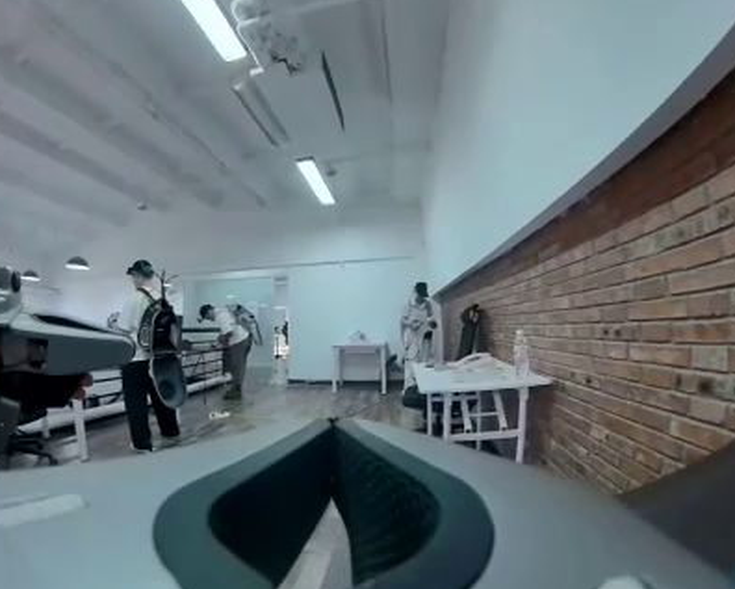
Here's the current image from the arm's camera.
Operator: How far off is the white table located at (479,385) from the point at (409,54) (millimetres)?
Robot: The vector from the point at (409,54) to the white table located at (479,385) has a length of 2341 millimetres.
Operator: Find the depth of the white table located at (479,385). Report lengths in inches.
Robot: The white table located at (479,385) appears at a camera distance of 45.5 inches.
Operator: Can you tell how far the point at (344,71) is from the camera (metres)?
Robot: The camera sees the point at (344,71) at a depth of 1.975 metres.
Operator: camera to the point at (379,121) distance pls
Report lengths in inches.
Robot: The depth of the point at (379,121) is 104.1 inches.
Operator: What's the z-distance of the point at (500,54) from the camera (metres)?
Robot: Measured from the camera, the point at (500,54) is 0.943 metres away.
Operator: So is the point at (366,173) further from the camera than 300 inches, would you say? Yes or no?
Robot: no
